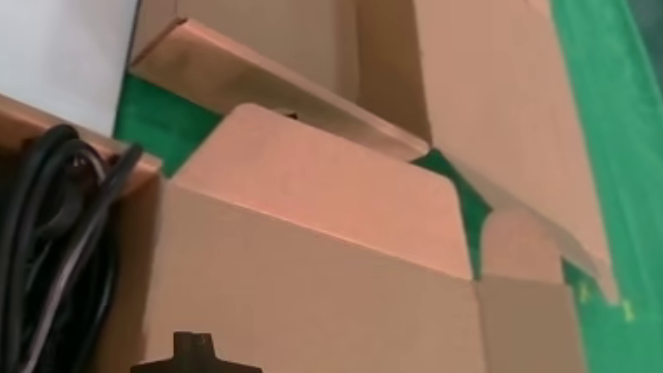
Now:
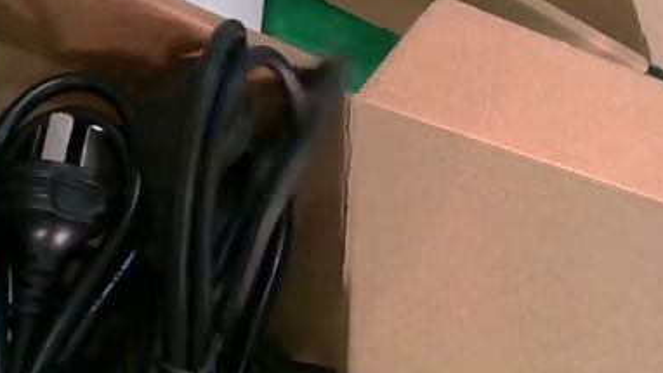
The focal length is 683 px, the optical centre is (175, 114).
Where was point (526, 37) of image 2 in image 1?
[312, 133]
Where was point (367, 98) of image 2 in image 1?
[178, 182]
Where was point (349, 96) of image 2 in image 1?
[164, 180]
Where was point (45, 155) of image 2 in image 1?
out of view
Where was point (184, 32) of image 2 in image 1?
[32, 130]
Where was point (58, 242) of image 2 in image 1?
out of view
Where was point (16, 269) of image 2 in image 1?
out of view
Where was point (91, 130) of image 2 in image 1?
out of view
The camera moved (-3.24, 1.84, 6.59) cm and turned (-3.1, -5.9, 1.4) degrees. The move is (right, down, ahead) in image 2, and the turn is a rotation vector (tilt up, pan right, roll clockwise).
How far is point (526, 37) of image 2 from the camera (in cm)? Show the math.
In image 1: (312, 133)
Lens distortion: small
Corrected for the turn = (312, 133) rotated by (3.1, 5.9, -1.4) degrees = (387, 92)
Parallax in x = 387 - 526 = -139 px
Pixels from centre = 387 - 175 = 212 px
Depth = (focal length * move right - pixels from centre * move ahead) / parallax = (683 * (-3.24) - 212 * 6.59) / (-139) = (-2212.92 - 1397.08) / (-139) = -3610 / (-139) = 26.0 cm
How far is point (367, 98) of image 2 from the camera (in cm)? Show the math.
In image 1: (178, 182)
Lens distortion: small
Corrected for the turn = (178, 182) rotated by (3.1, 5.9, -1.4) degrees = (250, 144)
Parallax in x = 250 - 367 = -117 px
Pixels from centre = 250 - 175 = 75 px
Depth = (focal length * move right - pixels from centre * move ahead) / parallax = (683 * (-3.24) - 75 * 6.59) / (-117) = (-2212.92 - 494.25) / (-117) = -2707.17 / (-117) = 23.1 cm
